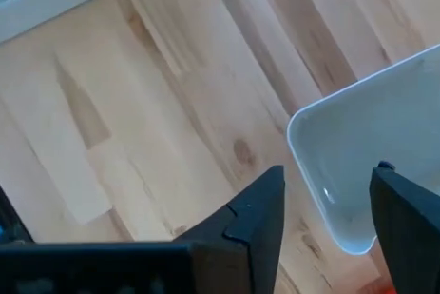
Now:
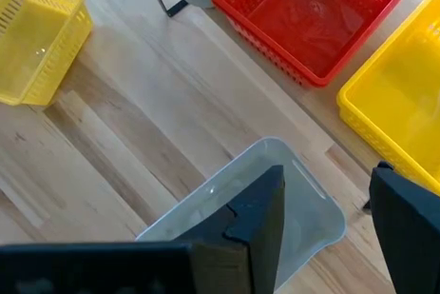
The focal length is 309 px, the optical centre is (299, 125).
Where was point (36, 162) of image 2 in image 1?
[183, 7]
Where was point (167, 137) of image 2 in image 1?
[321, 14]
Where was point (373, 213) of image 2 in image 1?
on the gripper
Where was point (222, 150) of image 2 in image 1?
[379, 46]
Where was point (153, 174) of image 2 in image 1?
[298, 52]
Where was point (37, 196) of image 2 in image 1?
[180, 44]
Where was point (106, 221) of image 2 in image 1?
[244, 89]
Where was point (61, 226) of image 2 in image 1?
[199, 82]
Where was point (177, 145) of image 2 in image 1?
[329, 25]
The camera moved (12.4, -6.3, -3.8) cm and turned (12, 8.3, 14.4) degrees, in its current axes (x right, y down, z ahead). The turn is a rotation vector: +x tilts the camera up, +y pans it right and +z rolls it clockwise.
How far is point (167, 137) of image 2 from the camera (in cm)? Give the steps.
Same point in image 1: (321, 14)
Lens distortion: small
Without the rotation = (321, 14) rotated by (-12, -8.3, -14.4) degrees = (257, 86)
Parallax in x = 257 − 167 = 90 px
Pixels from centre = 257 − 299 = -42 px
Depth = (focal length × move right − pixels from centre × move ahead) / parallax = (309 × 12.4 − (-42) × (-3.8)) / 90 = (3831.6 − 159.6) / 90 = 3672 / 90 = 40.8 cm
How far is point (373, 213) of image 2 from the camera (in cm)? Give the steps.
Same point in image 1: it moves with the camera, so can't triangulate
Depth ≈ 9.9 cm
